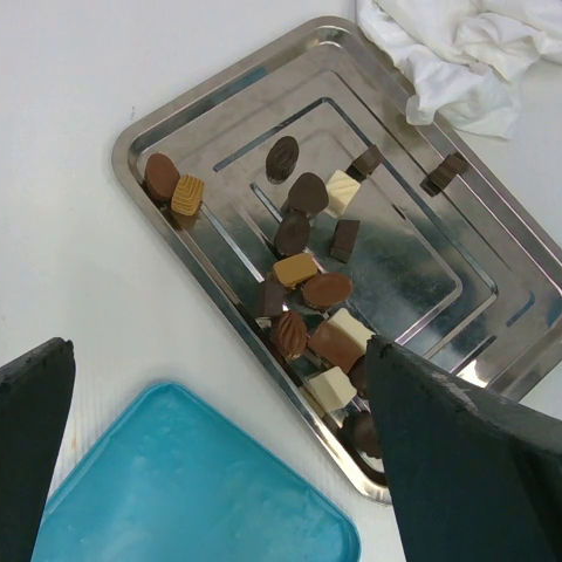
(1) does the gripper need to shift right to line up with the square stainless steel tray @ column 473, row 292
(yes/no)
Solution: yes
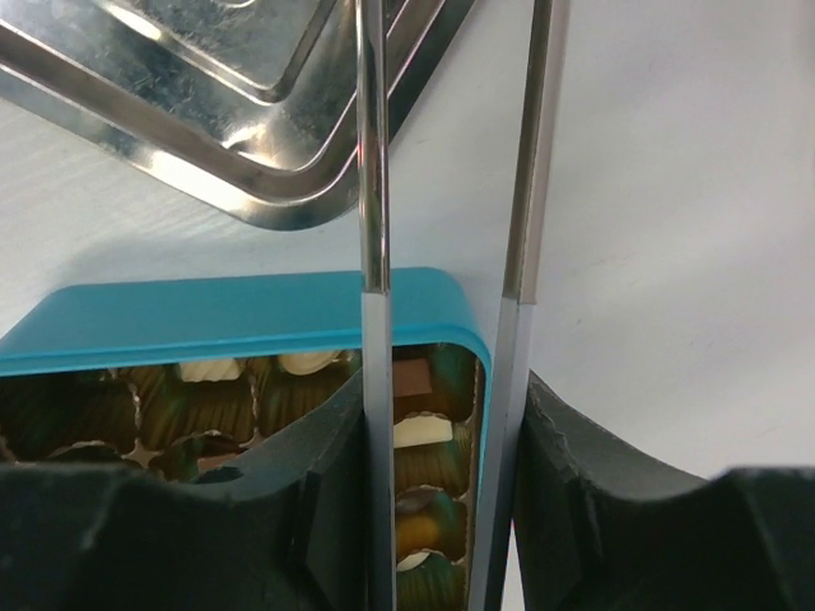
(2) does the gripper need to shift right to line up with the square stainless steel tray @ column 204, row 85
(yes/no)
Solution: no
